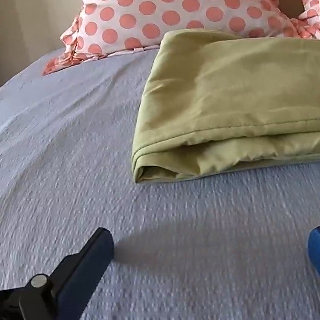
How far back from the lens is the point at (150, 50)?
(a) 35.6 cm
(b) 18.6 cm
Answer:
a
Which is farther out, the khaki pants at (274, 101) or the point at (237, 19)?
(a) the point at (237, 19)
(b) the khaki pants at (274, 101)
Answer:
a
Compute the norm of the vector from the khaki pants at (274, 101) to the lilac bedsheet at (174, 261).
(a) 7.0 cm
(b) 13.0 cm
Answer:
b
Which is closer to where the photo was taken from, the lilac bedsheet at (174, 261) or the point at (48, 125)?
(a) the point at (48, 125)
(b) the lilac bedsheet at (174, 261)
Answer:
b
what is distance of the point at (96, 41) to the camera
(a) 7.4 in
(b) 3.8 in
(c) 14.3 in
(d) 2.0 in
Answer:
c
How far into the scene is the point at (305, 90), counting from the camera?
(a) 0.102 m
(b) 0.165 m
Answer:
b
